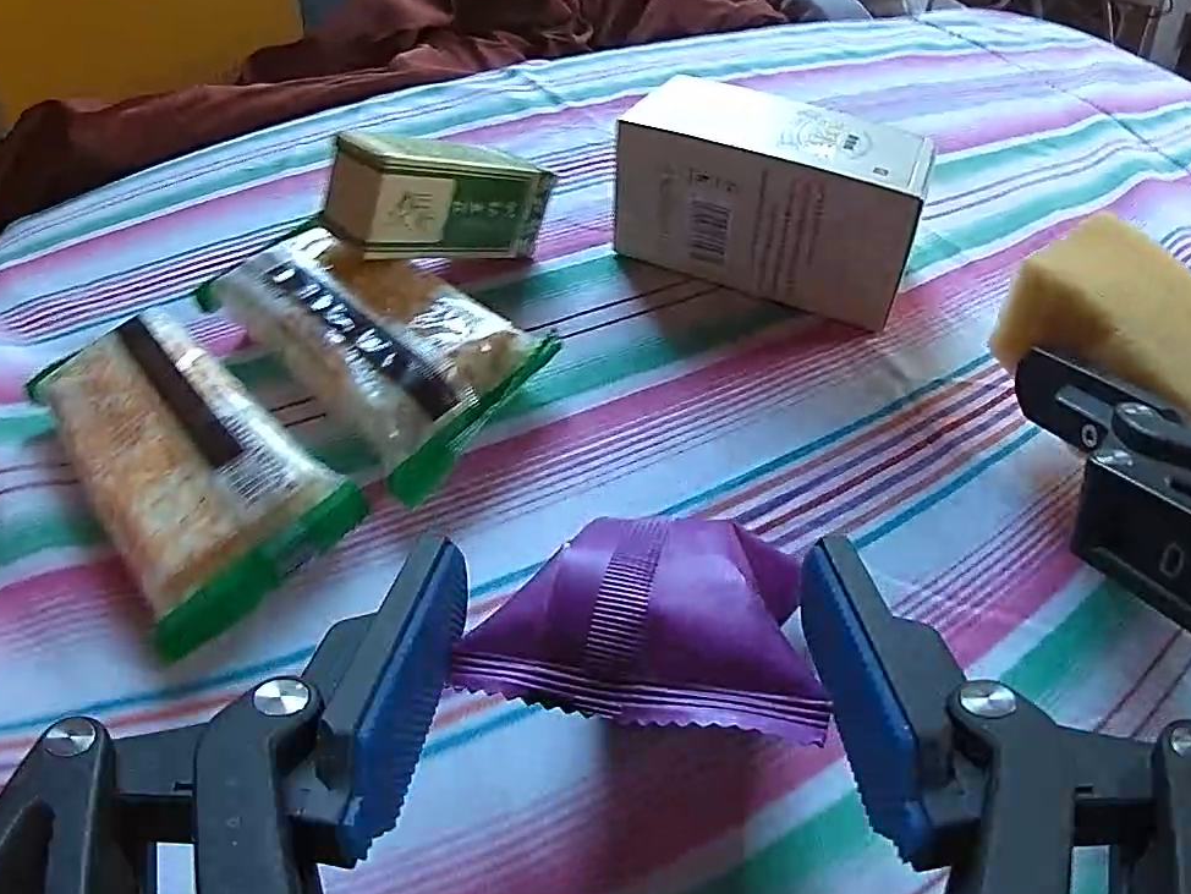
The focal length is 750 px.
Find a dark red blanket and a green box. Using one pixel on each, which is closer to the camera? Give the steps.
Dark red blanket: pixel (429, 10), depth ≈ 49.5 cm
Green box: pixel (433, 198), depth ≈ 21.1 cm
Comparison: 21.1 < 49.5
Closer to the camera: green box
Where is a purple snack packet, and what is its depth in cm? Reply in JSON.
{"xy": [648, 626], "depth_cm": 10.1}
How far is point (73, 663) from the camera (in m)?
0.124
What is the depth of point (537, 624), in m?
0.104
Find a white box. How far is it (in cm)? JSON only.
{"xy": [772, 195], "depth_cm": 22.0}
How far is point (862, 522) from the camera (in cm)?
17.3
